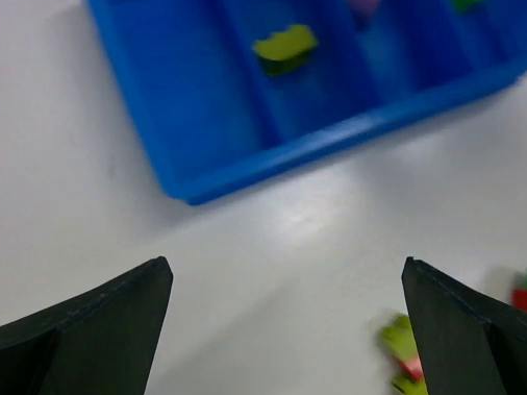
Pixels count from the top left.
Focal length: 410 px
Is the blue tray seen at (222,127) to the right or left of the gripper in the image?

Left

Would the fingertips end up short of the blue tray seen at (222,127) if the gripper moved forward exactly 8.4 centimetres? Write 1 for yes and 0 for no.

1

